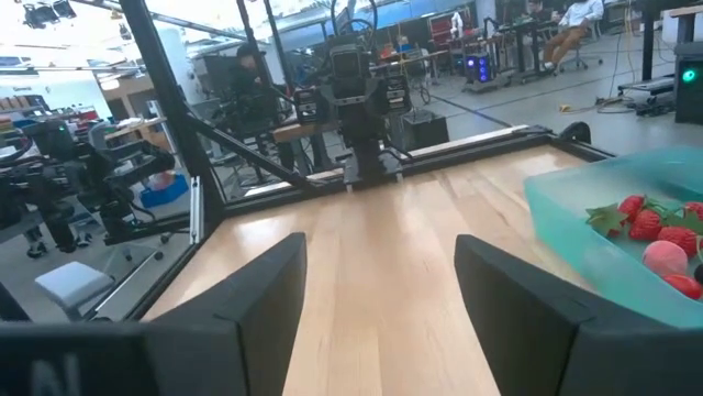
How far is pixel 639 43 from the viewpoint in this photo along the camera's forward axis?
13.254 ft

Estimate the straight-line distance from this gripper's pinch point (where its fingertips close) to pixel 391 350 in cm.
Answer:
24.7

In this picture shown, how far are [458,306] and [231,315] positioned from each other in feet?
1.091

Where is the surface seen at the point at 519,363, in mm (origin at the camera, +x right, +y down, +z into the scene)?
(35, 34, 74)

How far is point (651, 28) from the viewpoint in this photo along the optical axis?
3489 millimetres

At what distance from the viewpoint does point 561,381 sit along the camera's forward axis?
0.061 meters

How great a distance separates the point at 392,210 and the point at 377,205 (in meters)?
0.047

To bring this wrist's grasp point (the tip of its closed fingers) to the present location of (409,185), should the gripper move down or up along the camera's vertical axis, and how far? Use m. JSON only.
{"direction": "up", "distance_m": 0.047}

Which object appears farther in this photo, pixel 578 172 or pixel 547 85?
pixel 547 85

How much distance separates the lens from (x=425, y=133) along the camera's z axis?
2.531 m

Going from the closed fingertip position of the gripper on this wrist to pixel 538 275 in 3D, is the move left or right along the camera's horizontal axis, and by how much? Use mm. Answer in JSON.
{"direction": "right", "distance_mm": 29}

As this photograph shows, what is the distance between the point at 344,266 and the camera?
485 millimetres

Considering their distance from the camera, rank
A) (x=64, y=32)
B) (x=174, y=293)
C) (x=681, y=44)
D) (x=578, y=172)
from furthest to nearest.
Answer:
(x=64, y=32), (x=681, y=44), (x=174, y=293), (x=578, y=172)

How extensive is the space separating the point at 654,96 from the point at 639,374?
4547mm

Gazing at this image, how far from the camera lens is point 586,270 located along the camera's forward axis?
13.35 inches

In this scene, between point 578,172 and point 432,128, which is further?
point 432,128

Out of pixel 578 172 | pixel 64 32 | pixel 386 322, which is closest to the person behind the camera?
pixel 386 322

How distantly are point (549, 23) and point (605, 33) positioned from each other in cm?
74.5

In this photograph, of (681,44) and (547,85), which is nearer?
(681,44)

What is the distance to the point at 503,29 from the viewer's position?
4.628 metres

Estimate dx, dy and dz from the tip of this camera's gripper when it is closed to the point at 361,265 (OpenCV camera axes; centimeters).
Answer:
(0.2, 6.9, 36.8)

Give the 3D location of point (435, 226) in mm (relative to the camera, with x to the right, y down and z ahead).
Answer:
(122, 39, 529)

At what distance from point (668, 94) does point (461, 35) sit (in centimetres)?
234.5

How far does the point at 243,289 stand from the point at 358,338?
305 millimetres

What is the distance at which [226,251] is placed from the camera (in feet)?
2.098

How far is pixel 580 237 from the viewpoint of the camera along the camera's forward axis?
33.1cm

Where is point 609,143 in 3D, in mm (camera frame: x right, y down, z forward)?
(2163, -473, 2979)
